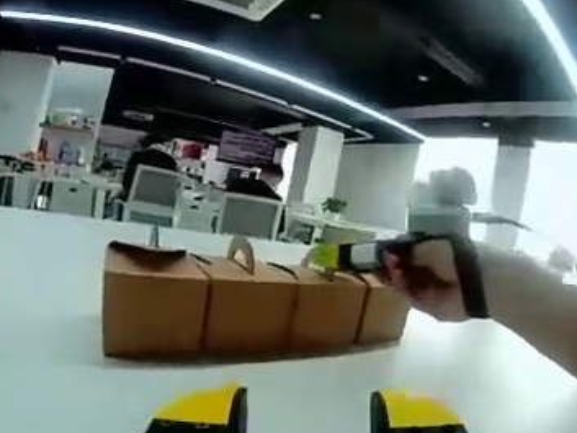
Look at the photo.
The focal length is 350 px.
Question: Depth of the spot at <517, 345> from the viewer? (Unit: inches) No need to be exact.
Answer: The spot at <517, 345> is at a depth of 19 in.

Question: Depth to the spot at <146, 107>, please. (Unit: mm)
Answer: The estimated depth of the spot at <146, 107> from the camera is 5515 mm.

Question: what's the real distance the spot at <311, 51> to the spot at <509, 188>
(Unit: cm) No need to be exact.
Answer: Going straight from the spot at <311, 51> to the spot at <509, 188> covers 317 cm.

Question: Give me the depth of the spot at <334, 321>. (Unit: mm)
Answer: The spot at <334, 321> appears at a camera distance of 392 mm.

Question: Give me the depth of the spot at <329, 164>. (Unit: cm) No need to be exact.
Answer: The spot at <329, 164> is at a depth of 612 cm.

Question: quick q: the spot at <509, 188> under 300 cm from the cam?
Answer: no

